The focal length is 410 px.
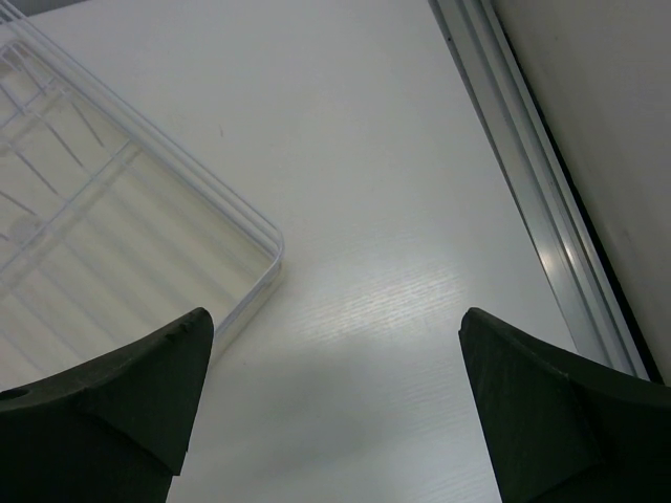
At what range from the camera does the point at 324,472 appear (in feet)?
1.218

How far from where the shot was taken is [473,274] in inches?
16.06

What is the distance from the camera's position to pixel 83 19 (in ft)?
1.545

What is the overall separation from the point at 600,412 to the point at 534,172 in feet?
1.391

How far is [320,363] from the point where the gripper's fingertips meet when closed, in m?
0.255

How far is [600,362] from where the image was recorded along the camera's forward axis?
39.5cm

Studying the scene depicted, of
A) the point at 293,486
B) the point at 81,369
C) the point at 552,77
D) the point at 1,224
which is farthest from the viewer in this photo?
the point at 552,77

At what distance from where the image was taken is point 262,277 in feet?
1.307

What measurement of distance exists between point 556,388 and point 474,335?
0.050 metres

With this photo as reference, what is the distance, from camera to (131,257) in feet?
1.312

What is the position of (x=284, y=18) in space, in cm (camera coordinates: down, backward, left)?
(-27.1, -47.0, 6.4)

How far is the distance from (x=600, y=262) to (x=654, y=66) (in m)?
0.187

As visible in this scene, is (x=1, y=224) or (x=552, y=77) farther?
(x=552, y=77)

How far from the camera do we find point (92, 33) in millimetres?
467

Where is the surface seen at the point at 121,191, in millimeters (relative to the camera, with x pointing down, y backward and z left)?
(-64, -414, 222)

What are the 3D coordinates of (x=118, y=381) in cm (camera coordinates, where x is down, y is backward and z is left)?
(2.7, -8.6, 4.6)

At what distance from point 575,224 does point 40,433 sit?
475mm

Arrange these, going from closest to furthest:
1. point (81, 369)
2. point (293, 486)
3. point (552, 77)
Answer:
point (81, 369) < point (293, 486) < point (552, 77)

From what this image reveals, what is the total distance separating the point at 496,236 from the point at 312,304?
197 millimetres

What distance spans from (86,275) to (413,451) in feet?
1.156

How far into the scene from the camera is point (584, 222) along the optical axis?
0.446 metres

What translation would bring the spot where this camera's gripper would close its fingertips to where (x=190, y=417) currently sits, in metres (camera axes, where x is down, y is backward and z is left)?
(0.027, 0.023, 0.044)

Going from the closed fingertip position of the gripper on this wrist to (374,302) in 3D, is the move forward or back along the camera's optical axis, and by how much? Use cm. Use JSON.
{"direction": "forward", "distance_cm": 25.3}

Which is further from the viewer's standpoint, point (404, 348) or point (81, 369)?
point (404, 348)

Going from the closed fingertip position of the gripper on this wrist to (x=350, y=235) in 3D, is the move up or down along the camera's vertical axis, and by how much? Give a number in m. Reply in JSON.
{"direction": "up", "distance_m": 0.042}

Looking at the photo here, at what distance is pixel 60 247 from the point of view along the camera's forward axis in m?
0.403
